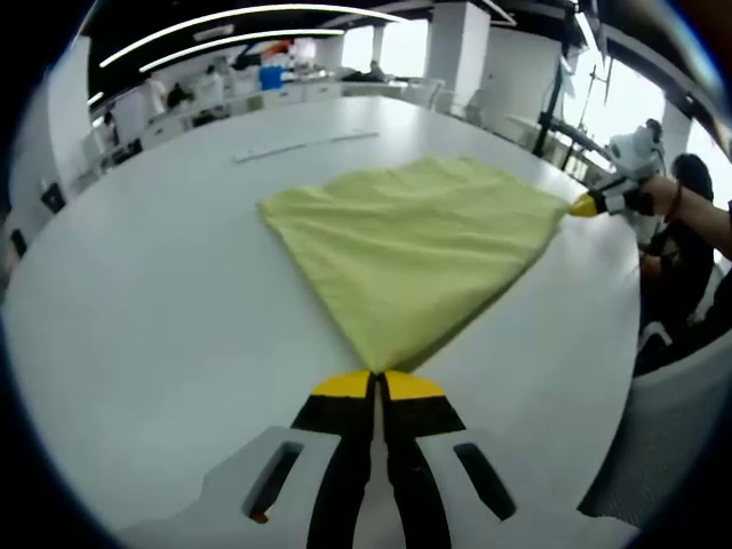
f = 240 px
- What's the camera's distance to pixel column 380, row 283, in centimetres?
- I'd say 16.8 cm.
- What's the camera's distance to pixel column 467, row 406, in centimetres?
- I'd say 11.6 cm.
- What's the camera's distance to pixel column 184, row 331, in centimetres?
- I'd say 13.0 cm.
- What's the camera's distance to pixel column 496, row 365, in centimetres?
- I'd say 13.4 cm.
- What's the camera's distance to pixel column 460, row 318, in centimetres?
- I'd say 15.7 cm.
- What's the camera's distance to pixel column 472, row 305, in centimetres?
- I'd say 16.4 cm.
